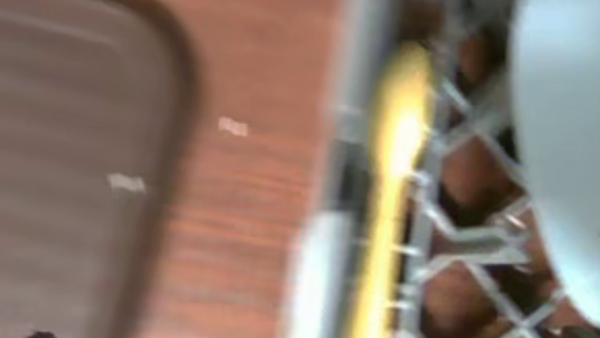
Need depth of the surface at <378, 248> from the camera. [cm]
26.6 cm
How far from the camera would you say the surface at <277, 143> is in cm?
30.1 cm
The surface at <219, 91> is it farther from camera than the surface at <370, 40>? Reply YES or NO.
YES
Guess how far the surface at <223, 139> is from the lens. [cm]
30.2 cm
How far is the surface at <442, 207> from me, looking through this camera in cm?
28.8 cm
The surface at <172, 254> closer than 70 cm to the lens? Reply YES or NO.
YES
